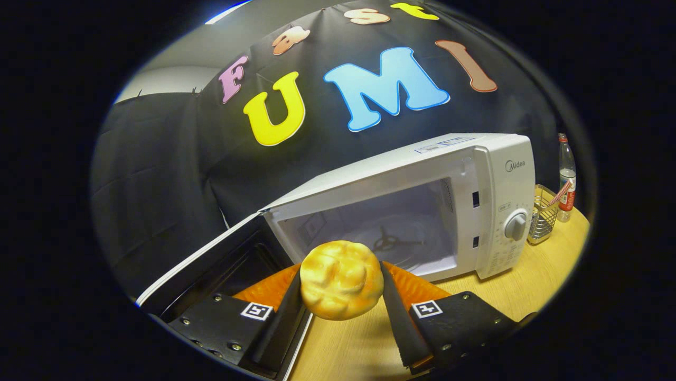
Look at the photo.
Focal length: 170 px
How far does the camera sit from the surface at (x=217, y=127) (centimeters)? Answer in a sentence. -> I'd estimate 67.5 centimetres.
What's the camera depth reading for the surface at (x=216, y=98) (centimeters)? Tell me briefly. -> Maybe 63.5 centimetres.
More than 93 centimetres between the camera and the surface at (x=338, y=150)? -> No
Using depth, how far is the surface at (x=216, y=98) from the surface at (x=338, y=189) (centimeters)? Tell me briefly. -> Roughly 108.6 centimetres.
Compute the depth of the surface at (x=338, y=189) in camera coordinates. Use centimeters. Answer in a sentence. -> It's about 18.2 centimetres away.
